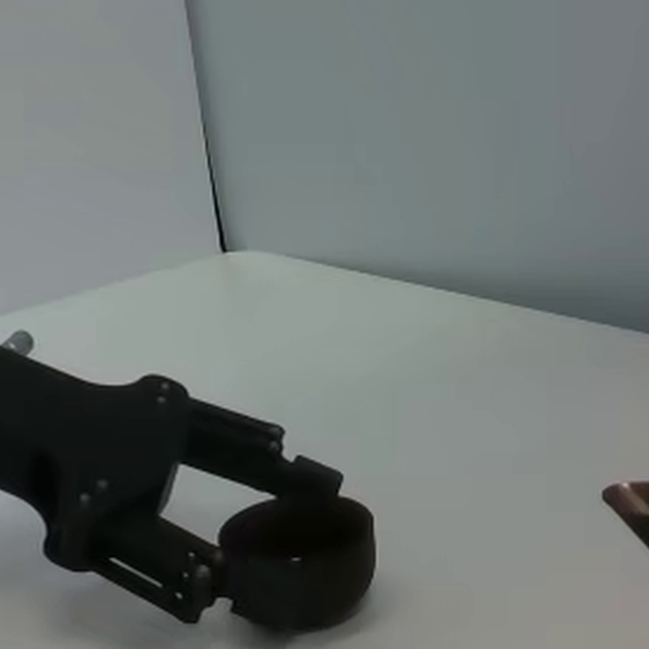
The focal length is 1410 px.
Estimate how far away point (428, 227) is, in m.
0.820
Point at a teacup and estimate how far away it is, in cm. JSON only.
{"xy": [292, 559], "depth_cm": 43.9}
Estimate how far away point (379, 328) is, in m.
0.763
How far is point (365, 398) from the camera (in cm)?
65.7
